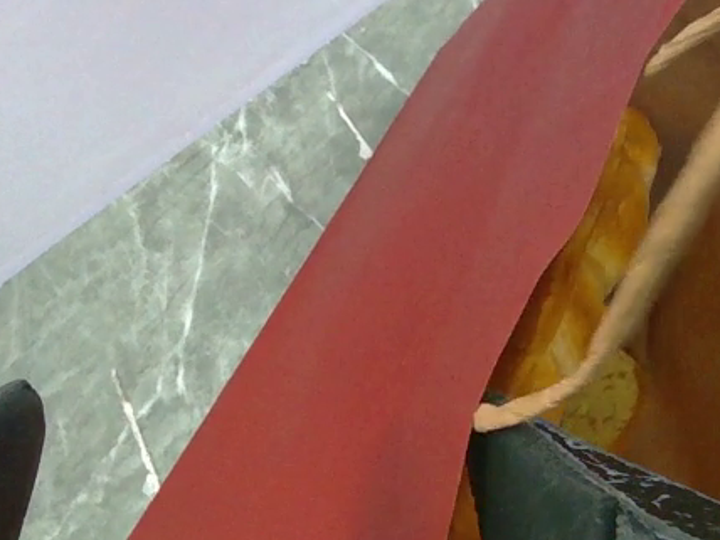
Estimate the distance between the camera and point 214,51. In mm, please. Number only.
473
how far away is point 571,524 from the camera in this shot
In mm, please. Number only.
96
For the log: distance between point 214,51 and point 571,524? In mm, please. Number only.
433
In this picture, how far from the camera is point 705,510? In mm, please. Number only.
87
Depth order question: does point 81,271 come after point 559,438 going away from the camera? Reply YES or NO.
YES
Depth estimate for point 143,264, please. In mm, please. Number only.
493
Estimate the camera's range to point 312,0. In mm, please. Number only.
478
